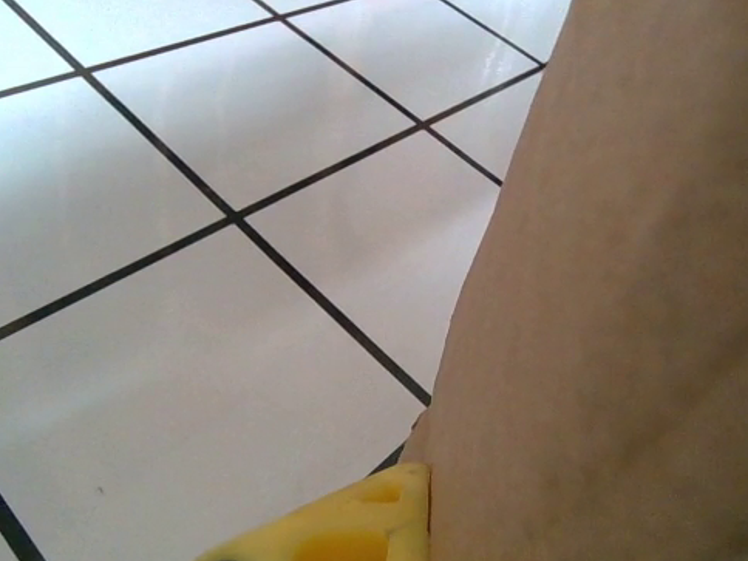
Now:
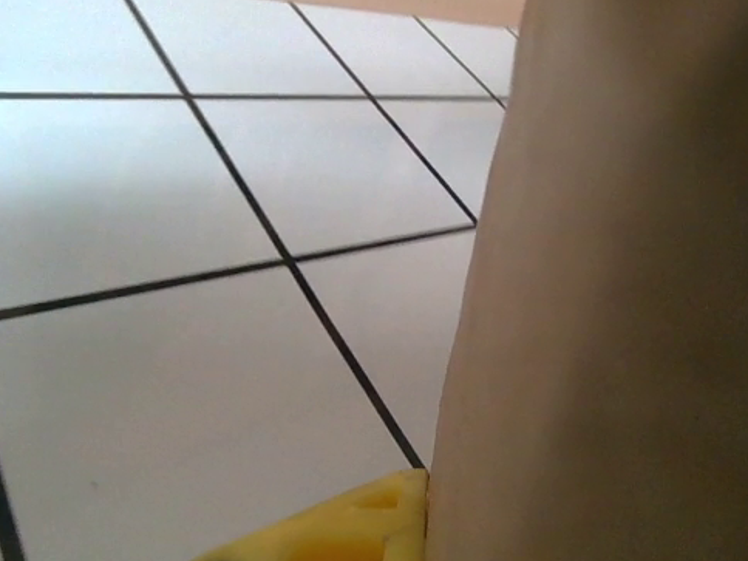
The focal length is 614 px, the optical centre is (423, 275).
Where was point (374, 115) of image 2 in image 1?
[289, 36]
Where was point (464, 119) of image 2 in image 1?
[384, 14]
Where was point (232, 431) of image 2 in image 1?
[221, 402]
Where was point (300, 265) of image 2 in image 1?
[249, 217]
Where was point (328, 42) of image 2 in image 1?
out of view
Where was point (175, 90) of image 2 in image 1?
[68, 68]
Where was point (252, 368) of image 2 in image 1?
[225, 336]
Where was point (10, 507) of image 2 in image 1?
[26, 532]
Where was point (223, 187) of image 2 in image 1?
[148, 159]
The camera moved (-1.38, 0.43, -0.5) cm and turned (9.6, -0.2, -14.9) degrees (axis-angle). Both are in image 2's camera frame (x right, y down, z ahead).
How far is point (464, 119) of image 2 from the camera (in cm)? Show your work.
Match in image 1: (384, 14)
Lens distortion: small
Without the rotation = (384, 14) rotated by (-9.6, 0.2, 14.9) degrees = (440, 126)
Disparity in x = 440 - 464 = -24 px
Pixels from centre = 440 - 423 = 17 px
Depth = (focal length * move right - pixels from centre * move ahead) / disparity = (614 * (-1.38) - 17 * (-0.5)) / (-24) = (-847.32 - (-8.5)) / (-24) = -838.82 / (-24) = 35.0 cm
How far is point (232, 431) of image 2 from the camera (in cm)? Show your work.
Match in image 1: (221, 402)
Lens distortion: small
Without the rotation = (221, 402) rotated by (-9.6, 0.2, 14.9) degrees = (174, 453)
Disparity in x = 174 - 232 = -58 px
Pixels from centre = 174 - 423 = -249 px
Depth = (focal length * move right - pixels from centre * move ahead) / disparity = (614 * (-1.38) - (-249) * (-0.5)) / (-58) = (-847.32 - 124.5) / (-58) = -971.82 / (-58) = 16.8 cm
